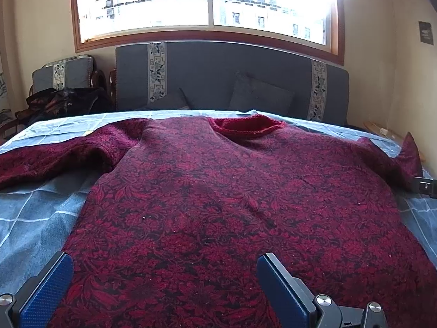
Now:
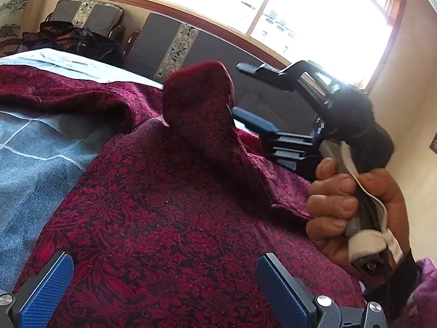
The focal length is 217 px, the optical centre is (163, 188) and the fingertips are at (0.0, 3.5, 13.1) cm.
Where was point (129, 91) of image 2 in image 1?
[104, 134]
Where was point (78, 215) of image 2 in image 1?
[72, 251]
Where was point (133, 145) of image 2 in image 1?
[113, 180]
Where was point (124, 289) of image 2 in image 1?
[108, 299]
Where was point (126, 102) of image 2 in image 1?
[99, 146]
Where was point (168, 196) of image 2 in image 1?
[145, 212]
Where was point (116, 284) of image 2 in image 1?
[102, 296]
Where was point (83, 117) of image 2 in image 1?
[74, 173]
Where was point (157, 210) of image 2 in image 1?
[135, 227]
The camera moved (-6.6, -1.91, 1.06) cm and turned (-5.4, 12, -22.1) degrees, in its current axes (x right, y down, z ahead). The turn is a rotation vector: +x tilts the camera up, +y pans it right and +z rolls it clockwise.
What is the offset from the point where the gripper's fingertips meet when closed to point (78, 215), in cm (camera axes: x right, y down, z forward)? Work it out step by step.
In image 1: (72, 251)
Lens distortion: too large to triangulate
Depth ~ 14.2 cm
Right of the camera ~ -6.0 cm
Down from the camera ~ 1.9 cm
From the fingertips = (right, down, depth) - fingertips = (-6.0, 1.9, 14.2) - (0.0, 3.5, 13.1) = (-6.0, -1.6, 1.1) cm
Would closing now pinch that exact spot? no
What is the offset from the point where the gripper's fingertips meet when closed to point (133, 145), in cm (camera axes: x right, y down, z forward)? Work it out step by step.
In image 1: (113, 180)
Lens distortion: small
With the camera's turn undone = (113, 180) rotated by (5.4, -12, 22.1) degrees = (74, 129)
Disparity in x = 74 - 133 = -59 px
Pixels from centre = 74 - 163 = -89 px
Depth = (focal length * move right - pixels from centre * move ahead) / disparity = (217 * (-6.6) - (-89) * 1.06) / (-59) = (-1432.2 - (-94.34)) / (-59) = -1337.86 / (-59) = 22.7 cm
Right of the camera = (x - centre x) * depth / focal length = (133 - 163) * 22.7 / 217 = -3.1 cm
Down from the camera = (y - centre y) * depth / focal length = (145 - 188) * 22.7 / 217 = -4.5 cm
From the fingertips = (right, down, depth) - fingertips = (-3.1, -4.5, 22.7) - (0.0, 3.5, 13.1) = (-3.1, -8.0, 9.6) cm
Would closing now pinch that exact spot? no
